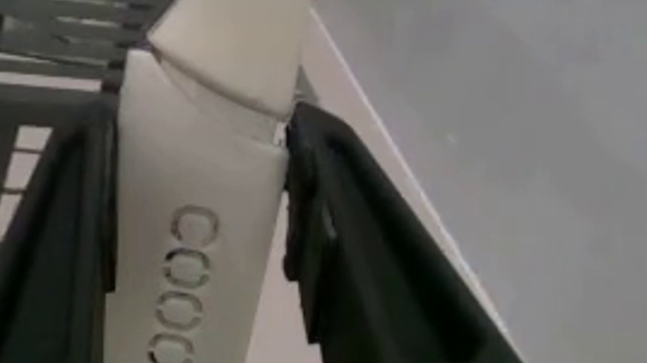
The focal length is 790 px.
the rack at (32, 78) to point (304, 198) straight line: 23 centimetres
the rack at (32, 78) camera depth: 30 centimetres
depth gap point (527, 150) vs point (203, 231): 67 centimetres
Distance (point (402, 356), point (487, 32)): 83 centimetres
point (383, 284) depth from viewpoint: 9 centimetres
